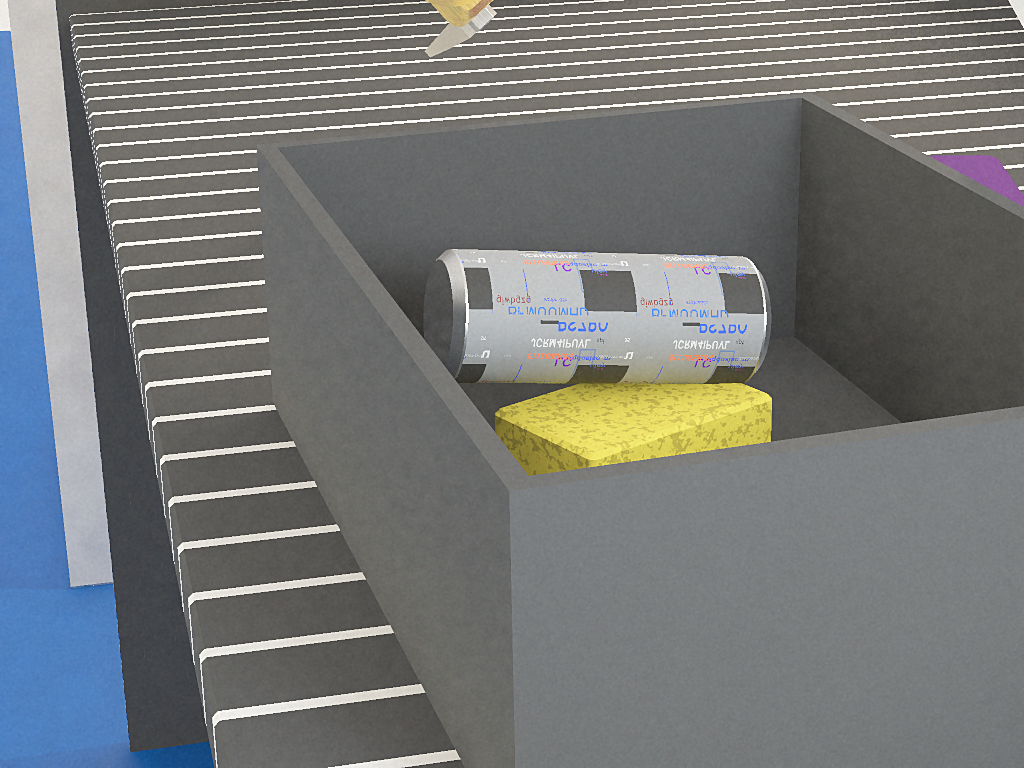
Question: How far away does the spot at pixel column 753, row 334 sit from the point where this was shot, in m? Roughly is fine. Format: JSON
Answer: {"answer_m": 0.8}

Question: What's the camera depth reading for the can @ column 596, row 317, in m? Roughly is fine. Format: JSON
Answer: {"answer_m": 0.8}

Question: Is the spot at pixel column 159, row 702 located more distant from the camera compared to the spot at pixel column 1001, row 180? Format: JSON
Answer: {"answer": true}

